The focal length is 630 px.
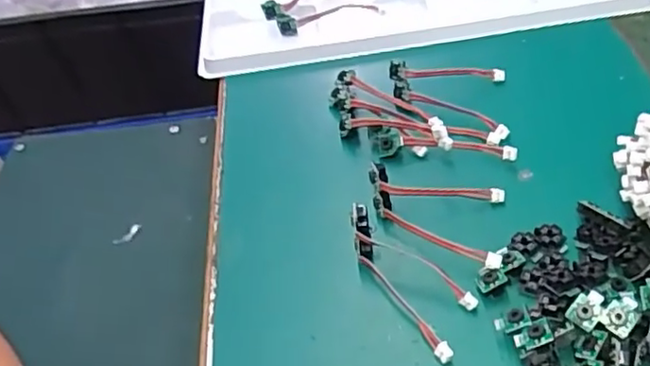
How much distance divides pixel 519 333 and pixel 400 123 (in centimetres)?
16.3

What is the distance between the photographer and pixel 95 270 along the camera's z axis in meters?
0.80

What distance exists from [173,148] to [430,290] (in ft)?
1.93

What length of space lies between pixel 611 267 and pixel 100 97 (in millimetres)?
969

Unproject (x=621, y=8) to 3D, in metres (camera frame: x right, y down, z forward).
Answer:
(0.240, -0.142, 0.475)

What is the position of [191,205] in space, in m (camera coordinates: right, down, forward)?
(-0.148, 0.025, 0.763)

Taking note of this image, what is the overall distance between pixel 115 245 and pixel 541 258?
23.12 inches

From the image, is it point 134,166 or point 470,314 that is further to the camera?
point 134,166

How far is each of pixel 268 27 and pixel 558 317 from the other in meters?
0.33

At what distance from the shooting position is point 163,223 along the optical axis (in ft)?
2.55

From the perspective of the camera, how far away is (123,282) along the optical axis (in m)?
0.79

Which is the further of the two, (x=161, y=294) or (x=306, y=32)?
(x=161, y=294)

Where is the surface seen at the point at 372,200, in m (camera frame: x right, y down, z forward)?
(0.029, 0.010, 0.368)

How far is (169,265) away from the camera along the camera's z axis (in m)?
0.78

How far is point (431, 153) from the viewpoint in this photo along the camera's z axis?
39.6cm

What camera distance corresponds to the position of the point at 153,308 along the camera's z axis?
0.79 m

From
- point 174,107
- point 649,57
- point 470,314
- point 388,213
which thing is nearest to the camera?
point 470,314

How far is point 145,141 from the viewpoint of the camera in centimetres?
89.0

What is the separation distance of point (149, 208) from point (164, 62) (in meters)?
0.36

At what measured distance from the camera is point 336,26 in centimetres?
50.8

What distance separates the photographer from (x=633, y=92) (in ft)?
1.34

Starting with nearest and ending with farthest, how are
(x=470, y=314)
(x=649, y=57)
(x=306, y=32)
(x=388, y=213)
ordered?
1. (x=470, y=314)
2. (x=388, y=213)
3. (x=649, y=57)
4. (x=306, y=32)
